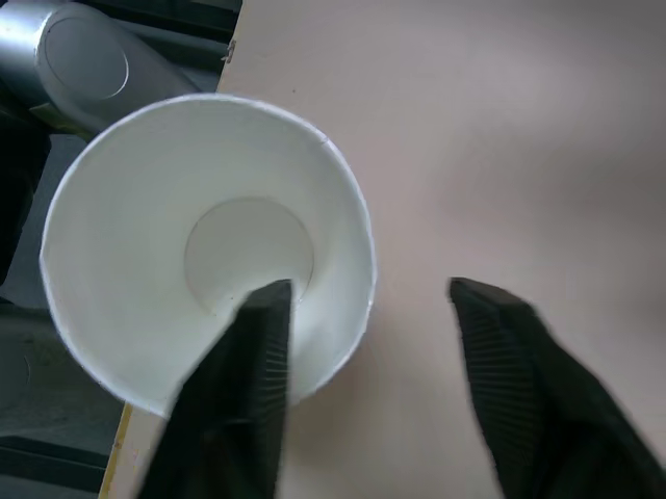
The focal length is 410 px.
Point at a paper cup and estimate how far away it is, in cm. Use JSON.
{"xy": [206, 198], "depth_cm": 14.6}
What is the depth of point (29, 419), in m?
0.304
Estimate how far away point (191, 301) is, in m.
0.151
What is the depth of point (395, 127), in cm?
18.8
